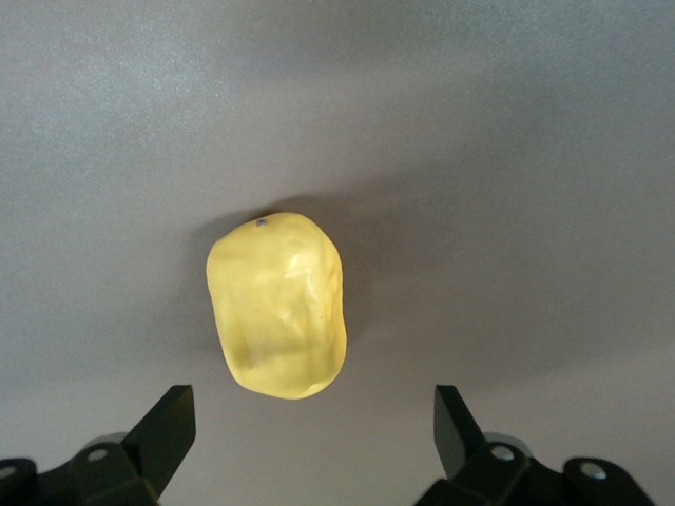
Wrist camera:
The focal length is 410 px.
the potato at (278, 305) less than 3 cm from the end effector fingertips Nope.
